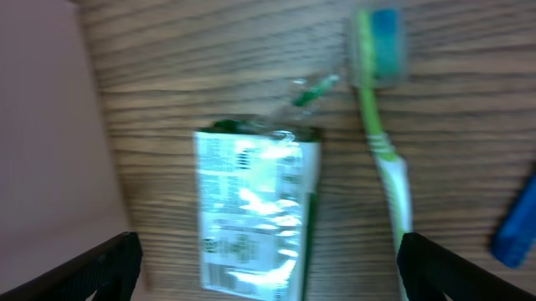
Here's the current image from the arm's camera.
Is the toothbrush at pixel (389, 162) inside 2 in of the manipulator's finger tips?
no
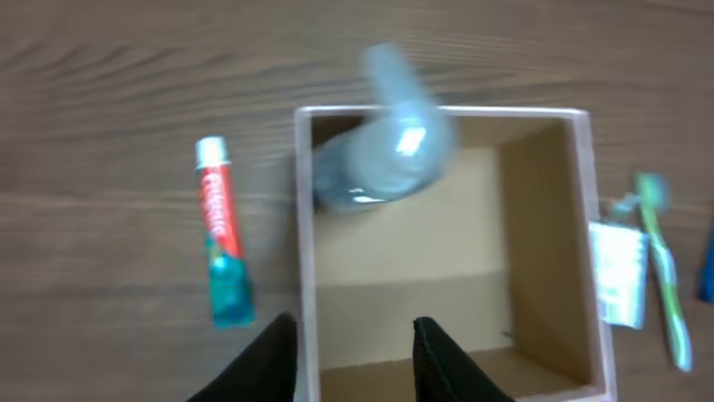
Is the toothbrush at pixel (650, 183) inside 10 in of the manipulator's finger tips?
no
